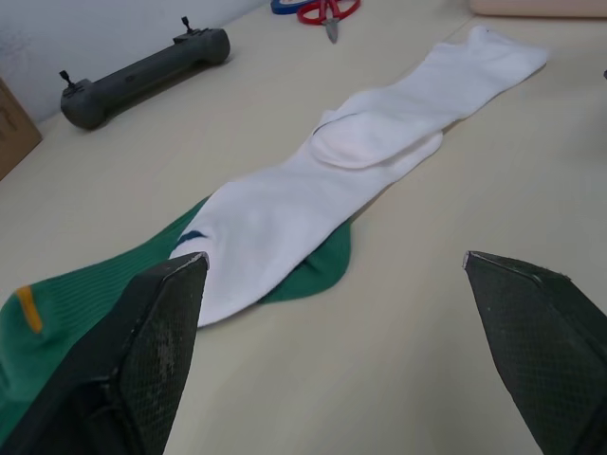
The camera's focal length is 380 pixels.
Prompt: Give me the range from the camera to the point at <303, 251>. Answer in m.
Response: Roughly 0.205 m

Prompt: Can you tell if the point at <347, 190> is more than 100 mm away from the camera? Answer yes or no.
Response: Yes

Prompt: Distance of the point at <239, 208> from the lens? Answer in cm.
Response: Roughly 23.0 cm

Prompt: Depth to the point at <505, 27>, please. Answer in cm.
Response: Roughly 36.2 cm

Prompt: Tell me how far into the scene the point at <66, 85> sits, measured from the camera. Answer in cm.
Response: Roughly 53.6 cm

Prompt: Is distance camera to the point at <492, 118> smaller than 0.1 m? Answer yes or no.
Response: No

